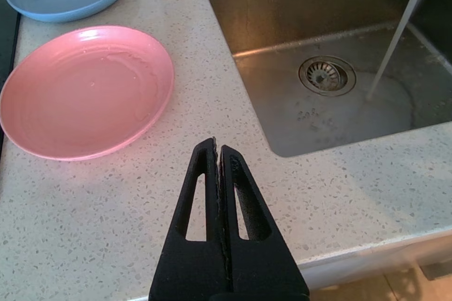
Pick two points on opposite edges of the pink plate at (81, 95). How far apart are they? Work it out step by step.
True size ≈ 19.8 cm
Edges: (4, 131), (169, 56)
Size in pixels = √((169 - 4)² + (131 - 56)²) = 181 px
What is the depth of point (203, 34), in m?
0.409
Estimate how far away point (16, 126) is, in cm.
32.6
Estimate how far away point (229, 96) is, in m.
0.352
